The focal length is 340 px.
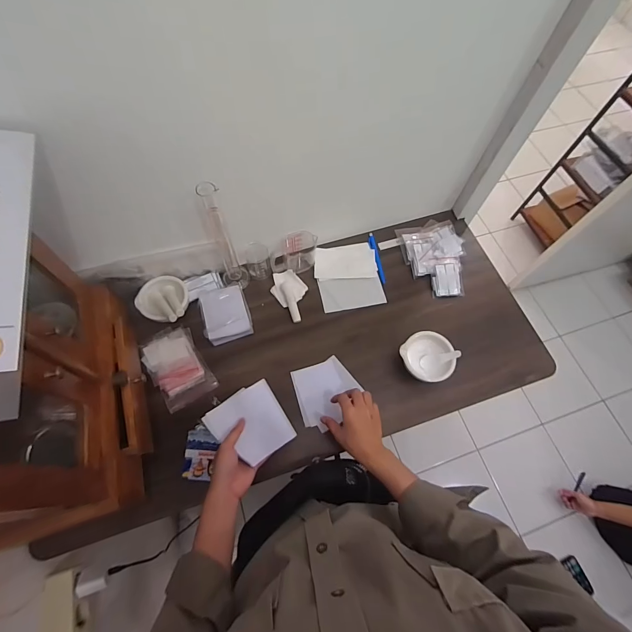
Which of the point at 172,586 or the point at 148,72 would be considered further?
the point at 148,72

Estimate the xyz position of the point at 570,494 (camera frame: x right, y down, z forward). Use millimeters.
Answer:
(922, 645, 1231)

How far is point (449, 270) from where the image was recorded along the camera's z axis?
2.536 feet

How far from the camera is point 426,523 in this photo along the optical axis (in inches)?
17.26

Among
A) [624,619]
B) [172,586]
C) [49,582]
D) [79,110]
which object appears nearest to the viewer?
[172,586]

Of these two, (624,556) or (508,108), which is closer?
(508,108)

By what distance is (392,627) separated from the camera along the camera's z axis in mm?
243

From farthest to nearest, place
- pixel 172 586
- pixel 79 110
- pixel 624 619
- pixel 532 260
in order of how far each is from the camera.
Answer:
pixel 532 260 > pixel 624 619 > pixel 79 110 > pixel 172 586

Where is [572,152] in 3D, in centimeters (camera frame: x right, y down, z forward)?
(108.4, -69.1, 143.8)

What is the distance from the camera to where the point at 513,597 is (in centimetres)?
30.8

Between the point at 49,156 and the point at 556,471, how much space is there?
182.1cm

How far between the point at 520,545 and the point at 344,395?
12.01 inches

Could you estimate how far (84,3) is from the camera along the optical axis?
43.3cm

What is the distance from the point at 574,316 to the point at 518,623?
1739 millimetres

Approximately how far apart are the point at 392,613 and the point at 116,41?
28.90 inches

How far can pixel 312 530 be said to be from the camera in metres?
0.41

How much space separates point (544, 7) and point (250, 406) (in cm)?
74.6

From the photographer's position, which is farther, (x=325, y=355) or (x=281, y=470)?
(x=325, y=355)

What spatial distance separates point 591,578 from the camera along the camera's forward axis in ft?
3.96

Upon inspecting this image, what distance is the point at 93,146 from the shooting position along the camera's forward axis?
52.3 centimetres

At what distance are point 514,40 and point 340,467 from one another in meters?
0.76

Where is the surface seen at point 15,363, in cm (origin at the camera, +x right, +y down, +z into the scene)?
(-25.0, 4.0, 28.2)

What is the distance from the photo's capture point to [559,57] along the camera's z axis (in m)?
0.53
